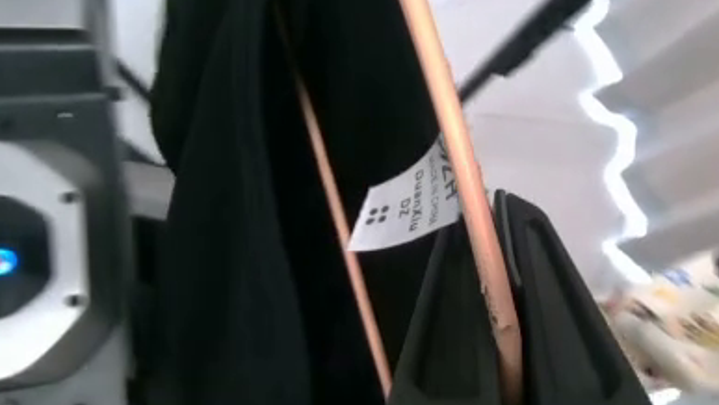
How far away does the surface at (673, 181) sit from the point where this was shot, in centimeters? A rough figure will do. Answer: 146 cm
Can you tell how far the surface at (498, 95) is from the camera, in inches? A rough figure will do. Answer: 57 in
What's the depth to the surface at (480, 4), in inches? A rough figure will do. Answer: 59 in
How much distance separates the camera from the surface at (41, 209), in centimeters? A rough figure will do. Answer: 38 cm
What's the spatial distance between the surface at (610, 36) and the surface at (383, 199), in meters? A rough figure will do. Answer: 1.65 m
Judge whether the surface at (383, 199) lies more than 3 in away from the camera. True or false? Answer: true
